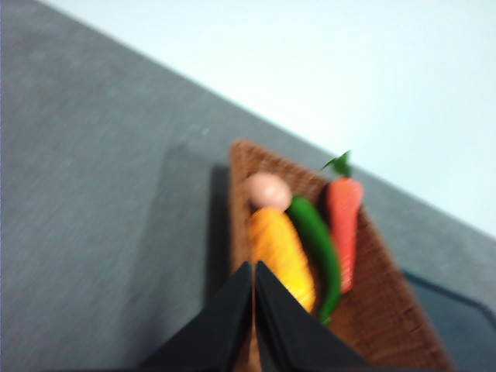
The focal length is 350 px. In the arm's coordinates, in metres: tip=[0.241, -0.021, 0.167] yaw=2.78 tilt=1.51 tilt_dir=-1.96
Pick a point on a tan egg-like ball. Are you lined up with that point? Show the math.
Tan egg-like ball: at (267, 190)
Spot straight below the gripper: below the image
Offset right in the image ≈ 0.055 m
Offset up in the image ≈ 0.265 m
Image right, in the arm's axes = (cos(yaw), sin(yaw)) = (cos(2.78), sin(2.78)) = (-0.935, 0.354)
Image up, in the arm's axes = (-sin(yaw), cos(yaw)) = (-0.354, -0.935)
Move = offset right × image right + offset up × image up = 0.055 × (-0.935, 0.354) + 0.265 × (-0.354, -0.935) = (-0.145, -0.228) m
New position = tip + move = (0.241, -0.021) + (-0.145, -0.228) = (0.096, -0.249) m
Length of the move = √((-0.145)² + (-0.228)²) = 0.270 m
Lined up (within 0.02 m)? 0.270 ≥ 0.02, so no
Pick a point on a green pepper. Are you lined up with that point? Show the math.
Green pepper: at (317, 241)
Spot straight below the gripper: below the image
Offset right in the image ≈ 0.125 m
Offset up in the image ≈ 0.230 m
Image right, in the arm's axes = (cos(yaw), sin(yaw)) = (cos(2.78), sin(2.78)) = (-0.935, 0.354)
Image up, in the arm's axes = (-sin(yaw), cos(yaw)) = (-0.354, -0.935)
Move = offset right × image right + offset up × image up = 0.125 × (-0.935, 0.354) + 0.230 × (-0.354, -0.935) = (-0.198, -0.171) m
New position = tip + move = (0.241, -0.021) + (-0.198, -0.171) = (0.043, -0.192) m
Length of the move = √((-0.198)² + (-0.171)²) = 0.262 m
Lined up (within 0.02 m)? 0.262 ≥ 0.02, so no
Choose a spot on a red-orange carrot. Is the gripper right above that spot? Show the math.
Red-orange carrot: at (345, 225)
Spot straight below the gripper: below the image
Offset right in the image ≈ 0.156 m
Offset up in the image ≈ 0.258 m
Image right, in the arm's axes = (cos(yaw), sin(yaw)) = (cos(2.78), sin(2.78)) = (-0.935, 0.354)
Image up, in the arm's axes = (-sin(yaw), cos(yaw)) = (-0.354, -0.935)
Move = offset right × image right + offset up × image up = 0.156 × (-0.935, 0.354) + 0.258 × (-0.354, -0.935) = (-0.237, -0.186) m
New position = tip + move = (0.241, -0.021) + (-0.237, -0.186) = (0.004, -0.207) m
Length of the move = √((-0.237)² + (-0.186)²) = 0.301 m
Lined up (within 0.02 m)? 0.301 ≥ 0.02, so no
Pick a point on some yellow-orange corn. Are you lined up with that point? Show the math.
Yellow-orange corn: at (280, 254)
Spot straight below the gripper: below the image
Offset right in the image ≈ 0.062 m
Offset up in the image ≈ 0.142 m
Image right, in the arm's axes = (cos(yaw), sin(yaw)) = (cos(2.78), sin(2.78)) = (-0.935, 0.354)
Image up, in the arm's axes = (-sin(yaw), cos(yaw)) = (-0.354, -0.935)
Move = offset right × image right + offset up × image up = 0.062 × (-0.935, 0.354) + 0.142 × (-0.354, -0.935) = (-0.108, -0.111) m
New position = tip + move = (0.241, -0.021) + (-0.108, -0.111) = (0.133, -0.132) m
Length of the move = √((-0.108)² + (-0.111)²) = 0.155 m
Lined up (within 0.02 m)? 0.155 ≥ 0.02, so no
